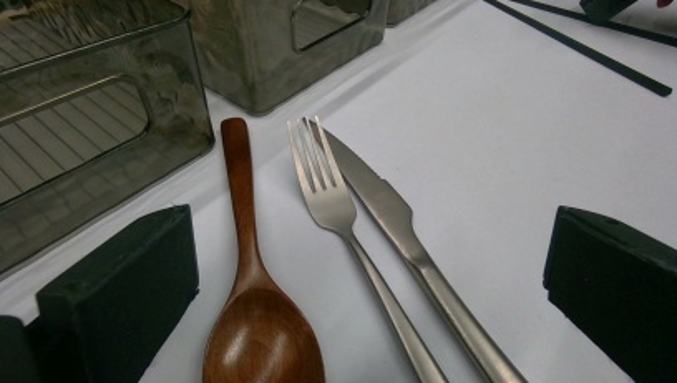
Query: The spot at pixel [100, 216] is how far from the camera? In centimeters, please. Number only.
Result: 17.5
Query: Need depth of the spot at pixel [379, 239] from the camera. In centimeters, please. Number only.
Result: 18.0
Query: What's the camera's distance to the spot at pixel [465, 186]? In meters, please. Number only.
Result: 0.207
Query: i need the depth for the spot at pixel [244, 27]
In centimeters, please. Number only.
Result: 19.2
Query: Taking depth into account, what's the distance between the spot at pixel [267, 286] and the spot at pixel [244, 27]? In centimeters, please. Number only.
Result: 13.5
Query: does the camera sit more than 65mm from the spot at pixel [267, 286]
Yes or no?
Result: Yes
